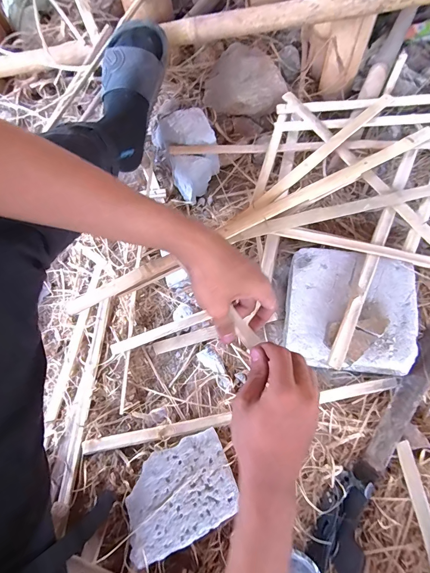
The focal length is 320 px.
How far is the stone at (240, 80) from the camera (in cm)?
71.9
